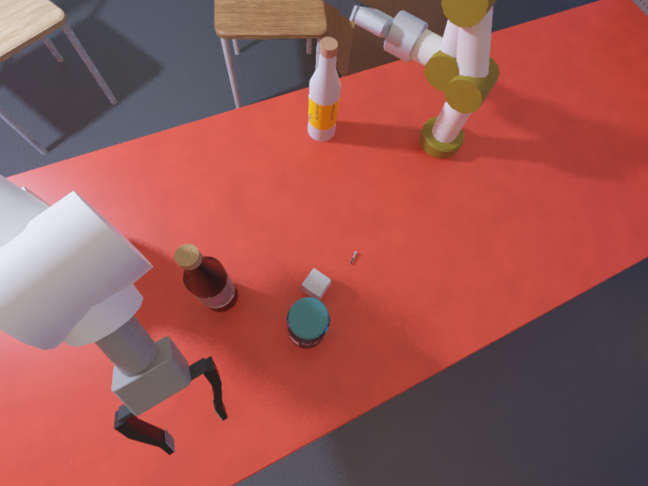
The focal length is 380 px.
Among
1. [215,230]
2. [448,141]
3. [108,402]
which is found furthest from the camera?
[448,141]

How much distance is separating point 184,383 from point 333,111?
54.9 centimetres

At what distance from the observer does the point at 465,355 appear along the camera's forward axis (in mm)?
689

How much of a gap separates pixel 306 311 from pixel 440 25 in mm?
1909

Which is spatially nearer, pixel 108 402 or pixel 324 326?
pixel 324 326

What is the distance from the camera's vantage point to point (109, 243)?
372 millimetres

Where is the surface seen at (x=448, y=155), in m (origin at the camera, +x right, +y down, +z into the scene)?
(0.276, -0.194, 0.823)

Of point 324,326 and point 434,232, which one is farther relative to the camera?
point 434,232

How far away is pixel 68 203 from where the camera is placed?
376 millimetres

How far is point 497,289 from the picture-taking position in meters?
0.737

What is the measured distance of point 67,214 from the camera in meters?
0.367

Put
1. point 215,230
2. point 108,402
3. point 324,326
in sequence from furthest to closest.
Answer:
point 215,230 → point 108,402 → point 324,326

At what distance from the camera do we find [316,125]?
2.588 feet

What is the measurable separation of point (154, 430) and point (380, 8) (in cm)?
177.0

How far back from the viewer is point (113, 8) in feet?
6.810

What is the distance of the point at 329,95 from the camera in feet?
2.310

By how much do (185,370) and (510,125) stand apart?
0.861 m

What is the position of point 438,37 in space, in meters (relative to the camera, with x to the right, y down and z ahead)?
(0.207, -0.372, 0.672)

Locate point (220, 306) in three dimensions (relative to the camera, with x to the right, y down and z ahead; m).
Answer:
(-0.173, 0.106, 0.649)

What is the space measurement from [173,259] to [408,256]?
17.78 inches

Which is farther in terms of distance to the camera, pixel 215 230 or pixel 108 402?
pixel 215 230

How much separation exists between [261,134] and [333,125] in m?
0.159

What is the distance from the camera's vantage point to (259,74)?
198.2cm
